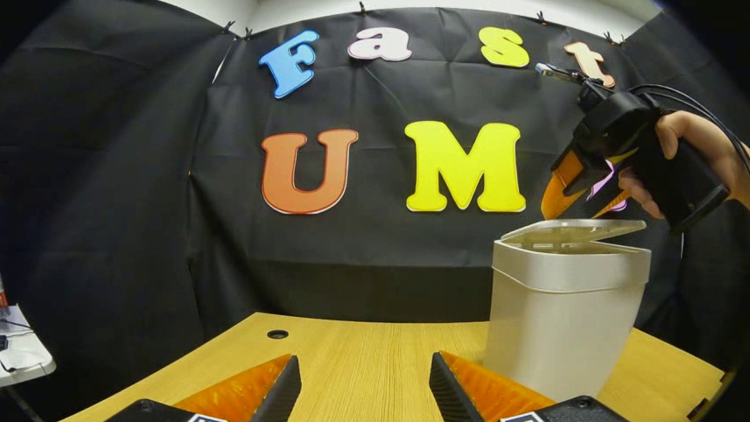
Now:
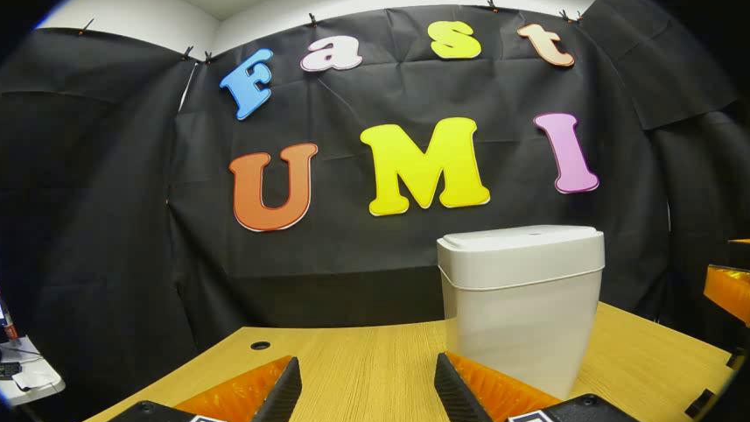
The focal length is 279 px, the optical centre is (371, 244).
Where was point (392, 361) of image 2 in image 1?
[420, 361]
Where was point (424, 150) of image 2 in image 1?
[467, 151]
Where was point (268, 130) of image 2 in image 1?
[306, 111]
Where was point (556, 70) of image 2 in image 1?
[597, 90]
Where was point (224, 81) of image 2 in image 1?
[264, 58]
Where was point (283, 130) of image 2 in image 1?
[322, 113]
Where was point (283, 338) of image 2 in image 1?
[301, 328]
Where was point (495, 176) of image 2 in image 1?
[532, 186]
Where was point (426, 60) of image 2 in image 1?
[475, 63]
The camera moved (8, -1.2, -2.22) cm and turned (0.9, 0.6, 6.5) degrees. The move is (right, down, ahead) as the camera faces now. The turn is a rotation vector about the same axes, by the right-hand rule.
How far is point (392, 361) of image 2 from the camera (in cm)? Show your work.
In image 1: (420, 361)
Lens distortion: too large to triangulate
Depth ~ 53.5 cm
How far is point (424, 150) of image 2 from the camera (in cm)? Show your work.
In image 1: (467, 151)
Lens distortion: too large to triangulate
Depth ~ 77.3 cm
